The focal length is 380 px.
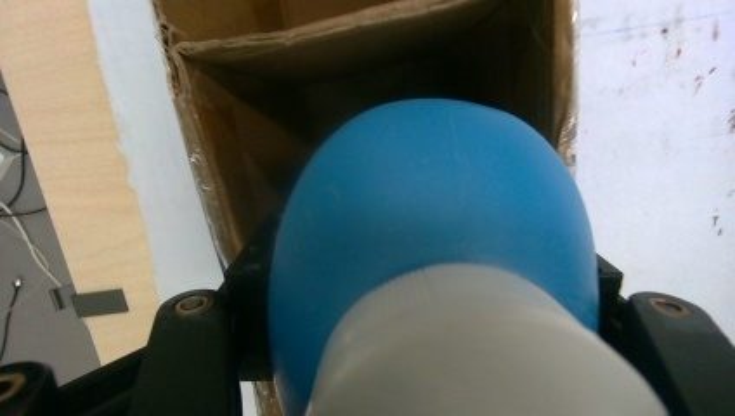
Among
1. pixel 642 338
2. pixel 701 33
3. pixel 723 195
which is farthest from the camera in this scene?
pixel 723 195

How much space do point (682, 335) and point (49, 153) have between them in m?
0.384

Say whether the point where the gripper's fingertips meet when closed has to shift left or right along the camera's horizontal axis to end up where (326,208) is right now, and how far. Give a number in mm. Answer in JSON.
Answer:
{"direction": "left", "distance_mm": 18}

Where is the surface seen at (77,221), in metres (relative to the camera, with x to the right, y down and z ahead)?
(-0.235, 0.010, 0.302)

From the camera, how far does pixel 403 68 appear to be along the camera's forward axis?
0.242 metres

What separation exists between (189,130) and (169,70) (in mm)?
16

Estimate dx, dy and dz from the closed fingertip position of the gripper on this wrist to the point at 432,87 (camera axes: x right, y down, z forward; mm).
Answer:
(33, -87, 132)

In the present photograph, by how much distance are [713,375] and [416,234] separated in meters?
0.054

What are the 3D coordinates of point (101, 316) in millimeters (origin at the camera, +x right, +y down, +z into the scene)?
(-229, 92, 321)

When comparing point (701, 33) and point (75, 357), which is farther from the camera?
point (75, 357)

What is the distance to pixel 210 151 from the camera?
0.106 m

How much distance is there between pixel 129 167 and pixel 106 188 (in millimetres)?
31

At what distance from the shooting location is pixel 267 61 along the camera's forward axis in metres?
0.120

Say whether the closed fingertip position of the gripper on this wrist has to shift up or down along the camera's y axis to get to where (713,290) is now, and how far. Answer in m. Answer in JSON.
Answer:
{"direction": "down", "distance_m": 0.053}

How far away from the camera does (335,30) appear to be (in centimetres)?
9.5

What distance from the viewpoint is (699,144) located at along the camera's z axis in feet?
0.836

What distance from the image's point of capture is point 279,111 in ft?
0.636

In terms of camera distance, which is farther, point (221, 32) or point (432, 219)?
point (221, 32)

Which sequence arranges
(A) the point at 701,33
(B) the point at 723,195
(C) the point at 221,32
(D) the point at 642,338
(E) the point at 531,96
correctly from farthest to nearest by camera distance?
(B) the point at 723,195, (A) the point at 701,33, (C) the point at 221,32, (E) the point at 531,96, (D) the point at 642,338

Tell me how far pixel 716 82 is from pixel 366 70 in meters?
0.231

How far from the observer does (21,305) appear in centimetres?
105.0

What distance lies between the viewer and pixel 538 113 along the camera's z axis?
0.105m

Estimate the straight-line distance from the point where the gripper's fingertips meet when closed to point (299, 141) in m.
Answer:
0.131

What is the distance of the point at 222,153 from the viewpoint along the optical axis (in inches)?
4.47

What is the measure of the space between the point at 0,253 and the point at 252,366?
4.438 feet

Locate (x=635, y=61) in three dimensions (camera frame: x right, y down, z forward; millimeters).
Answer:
(176, -97, 246)
